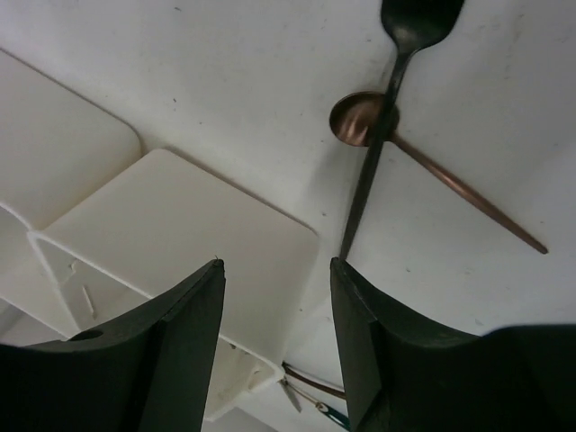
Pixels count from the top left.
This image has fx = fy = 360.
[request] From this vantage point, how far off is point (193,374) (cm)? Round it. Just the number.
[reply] 10
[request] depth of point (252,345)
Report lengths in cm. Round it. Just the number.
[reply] 17
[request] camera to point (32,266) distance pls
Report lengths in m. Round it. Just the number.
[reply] 0.39
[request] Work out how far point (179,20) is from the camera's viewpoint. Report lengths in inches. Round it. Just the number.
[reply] 7
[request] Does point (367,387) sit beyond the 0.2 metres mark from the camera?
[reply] no
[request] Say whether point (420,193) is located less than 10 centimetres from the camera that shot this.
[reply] no
